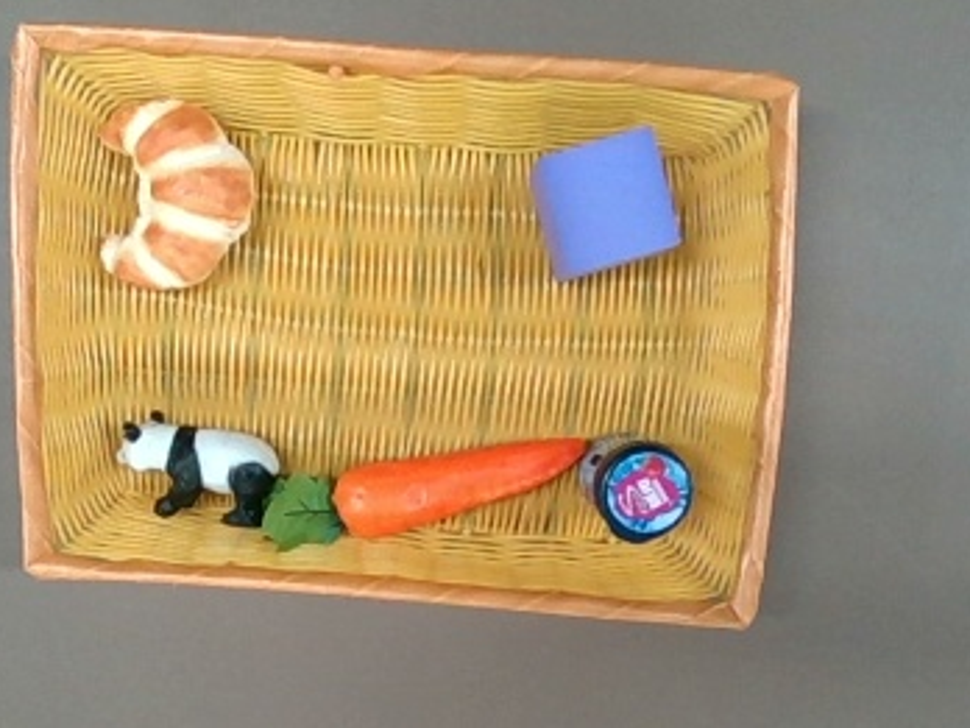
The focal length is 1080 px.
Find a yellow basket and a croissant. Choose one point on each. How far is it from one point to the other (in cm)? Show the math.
Yellow basket: pixel (386, 319), depth ~ 61.4 cm
Croissant: pixel (193, 171), depth ~ 55.7 cm
Offset across the image ~ 11.9 cm
Depth offset = 61.4 - 55.7 = 5.7 cm
Straight-line distance = sqrt(offset across the image**2 + depth offset**2) = sqrt(11.9**2 + 5.7**2) = 13.2 cm
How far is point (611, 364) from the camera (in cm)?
61.5
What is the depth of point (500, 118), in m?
0.571
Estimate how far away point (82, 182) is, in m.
0.585
